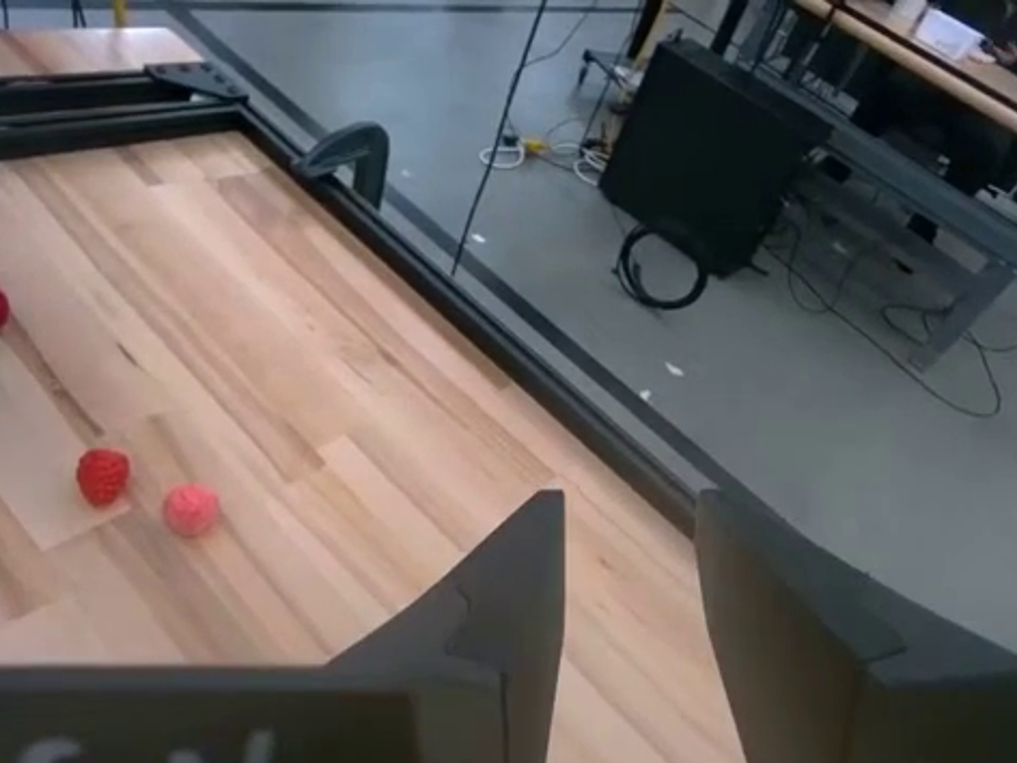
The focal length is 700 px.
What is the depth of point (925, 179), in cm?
221.0
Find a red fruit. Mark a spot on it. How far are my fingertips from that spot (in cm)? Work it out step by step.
Where the fingertips would meet: at (641, 510), depth ≈ 10.9 cm
Red fruit: at (102, 466), depth ≈ 34.5 cm
Ahead = object depth − fingertip depth = 34.5 − 10.9 = 23.6 cm
Right of the fingertips ≈ -24.6 cm
Down from the fingertips ≈ 1.9 cm
Total distance = √(ahead² + right² + down²) = √(23.6² + (-24.6)² + 1.9²) = 34.1 cm
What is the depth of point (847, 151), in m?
2.288
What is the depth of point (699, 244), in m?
2.315
